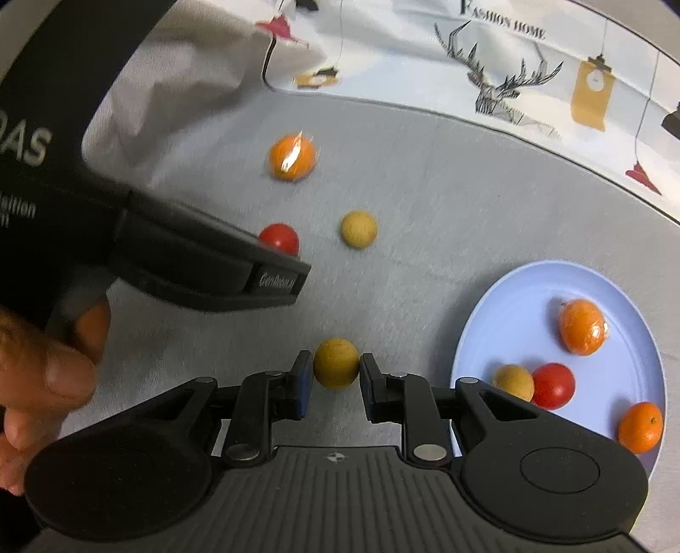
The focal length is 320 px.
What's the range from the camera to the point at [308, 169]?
Approximately 25.9 cm.
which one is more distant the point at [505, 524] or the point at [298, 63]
The point at [298, 63].
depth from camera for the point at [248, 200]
Approximately 25.9 cm.
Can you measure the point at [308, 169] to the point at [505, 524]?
Approximately 26.8 cm.
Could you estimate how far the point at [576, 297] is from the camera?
Approximately 19.8 cm.
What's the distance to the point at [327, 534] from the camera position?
Approximately 3.7 cm.
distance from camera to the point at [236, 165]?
Approximately 28.1 cm.
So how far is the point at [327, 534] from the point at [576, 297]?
Approximately 24.9 cm.
